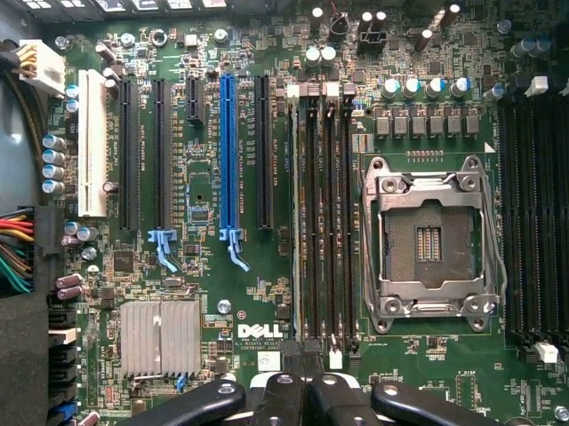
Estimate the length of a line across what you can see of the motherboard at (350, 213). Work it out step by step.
Actual size: about 26.7 cm
Endpoints: (66, 215), (516, 212)
Size in pixels = sqrt((516 - 66)^2 + (215 - 212)^2) = 450 px
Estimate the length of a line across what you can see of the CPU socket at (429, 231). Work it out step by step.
Actual size: about 8.4 cm
Endpoints: (428, 172), (431, 317)
Size in pixels = sqrt((431 - 428)^2 + (317 - 172)^2) = 145 px
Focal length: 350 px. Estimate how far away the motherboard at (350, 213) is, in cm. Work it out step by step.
Depth = focal length * actual size / size in pixels = 350 * 26.7 / 450 = 20.8 cm
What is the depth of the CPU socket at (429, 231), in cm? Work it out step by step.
Depth = focal length * actual size / size in pixels = 350 * 8.4 / 145 = 20.3 cm
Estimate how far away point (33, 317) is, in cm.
17.8
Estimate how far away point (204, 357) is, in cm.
20.9
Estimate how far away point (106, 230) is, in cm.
21.4
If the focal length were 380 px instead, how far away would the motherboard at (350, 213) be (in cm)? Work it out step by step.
Depth = focal length * actual size / size in pixels = 380 * 26.7 / 450 = 22.5 cm
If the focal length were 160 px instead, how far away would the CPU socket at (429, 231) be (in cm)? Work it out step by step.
Depth = focal length * actual size / size in pixels = 160 * 8.4 / 145 = 9.3 cm
